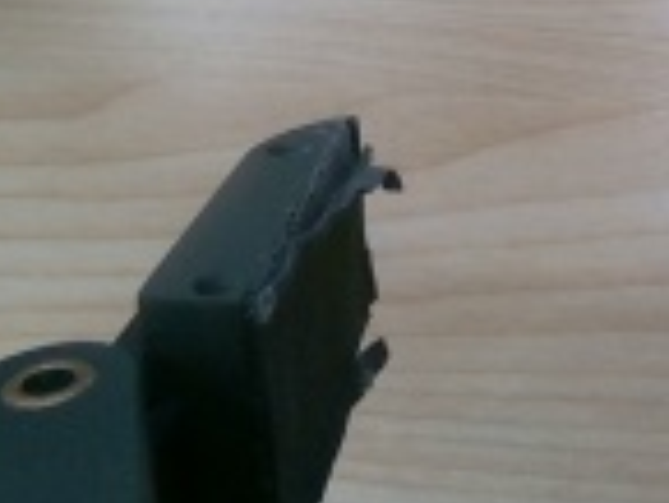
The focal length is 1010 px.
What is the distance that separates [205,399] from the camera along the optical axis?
0.07 metres

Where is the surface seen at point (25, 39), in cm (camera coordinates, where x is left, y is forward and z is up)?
(7.0, 24.7, 5.0)

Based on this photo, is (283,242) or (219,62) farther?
(219,62)

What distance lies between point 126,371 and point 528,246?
0.344 feet

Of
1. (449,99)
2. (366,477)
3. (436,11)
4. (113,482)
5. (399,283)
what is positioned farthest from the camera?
(436,11)

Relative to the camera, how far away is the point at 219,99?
21.4 cm

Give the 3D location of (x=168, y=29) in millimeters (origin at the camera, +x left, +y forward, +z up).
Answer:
(37, 237, 51)

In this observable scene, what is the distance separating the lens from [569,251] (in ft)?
0.54

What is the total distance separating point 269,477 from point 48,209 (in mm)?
136

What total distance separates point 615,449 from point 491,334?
0.03m

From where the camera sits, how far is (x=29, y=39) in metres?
0.25

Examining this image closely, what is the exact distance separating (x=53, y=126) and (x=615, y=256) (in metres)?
0.12

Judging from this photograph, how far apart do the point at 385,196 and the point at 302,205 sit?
0.327ft

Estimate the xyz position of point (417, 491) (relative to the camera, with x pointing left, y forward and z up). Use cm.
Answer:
(-1.2, 14.1, -3.2)

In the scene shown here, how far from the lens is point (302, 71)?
0.706ft

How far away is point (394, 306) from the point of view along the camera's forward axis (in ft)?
0.54

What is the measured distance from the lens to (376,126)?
19.7 cm

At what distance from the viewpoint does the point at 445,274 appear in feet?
0.55

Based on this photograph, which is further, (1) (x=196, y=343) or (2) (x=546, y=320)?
(2) (x=546, y=320)

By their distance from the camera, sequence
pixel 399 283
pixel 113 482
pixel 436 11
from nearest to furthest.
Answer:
pixel 113 482 < pixel 399 283 < pixel 436 11

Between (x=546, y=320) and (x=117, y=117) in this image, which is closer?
(x=546, y=320)

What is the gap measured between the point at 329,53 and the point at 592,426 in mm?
109

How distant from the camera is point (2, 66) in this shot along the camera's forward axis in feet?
0.79
